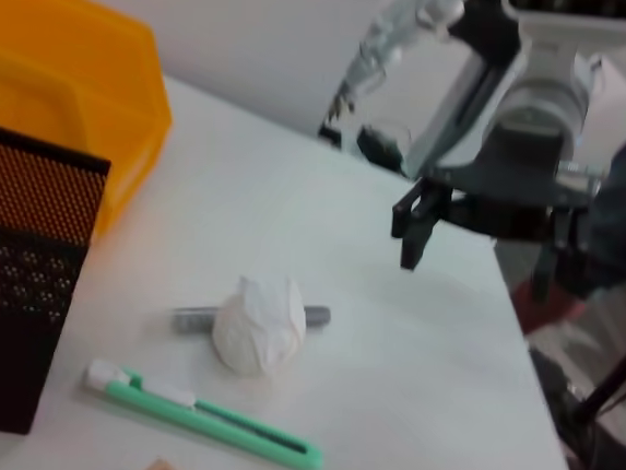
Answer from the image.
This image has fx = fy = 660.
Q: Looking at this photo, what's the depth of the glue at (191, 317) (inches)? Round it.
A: about 15 inches
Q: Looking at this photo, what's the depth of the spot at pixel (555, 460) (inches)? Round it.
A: about 17 inches
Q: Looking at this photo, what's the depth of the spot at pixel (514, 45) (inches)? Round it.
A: about 74 inches
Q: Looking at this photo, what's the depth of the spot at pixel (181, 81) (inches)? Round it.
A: about 30 inches
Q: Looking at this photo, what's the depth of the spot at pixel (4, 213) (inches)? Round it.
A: about 12 inches
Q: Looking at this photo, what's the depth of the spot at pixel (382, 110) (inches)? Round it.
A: about 89 inches
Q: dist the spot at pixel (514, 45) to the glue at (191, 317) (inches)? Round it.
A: about 67 inches
